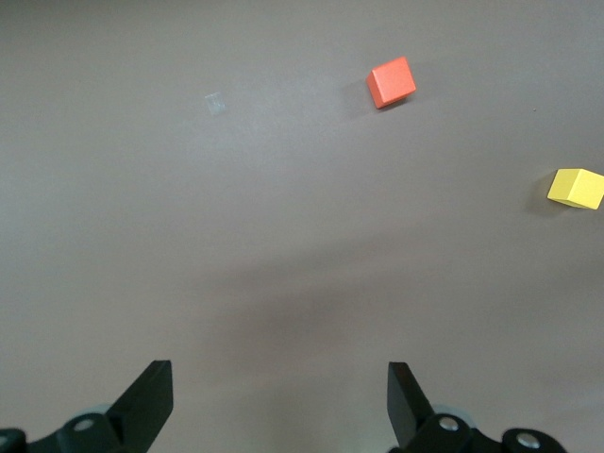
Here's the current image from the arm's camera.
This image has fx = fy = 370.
Q: Let's figure out how wide the block at pixel <391, 82> is. In mm, please. Number only.
A: 60
Q: I want to know how far the block at pixel <391, 82> is from the camera. In mm, please. Number only.
A: 510
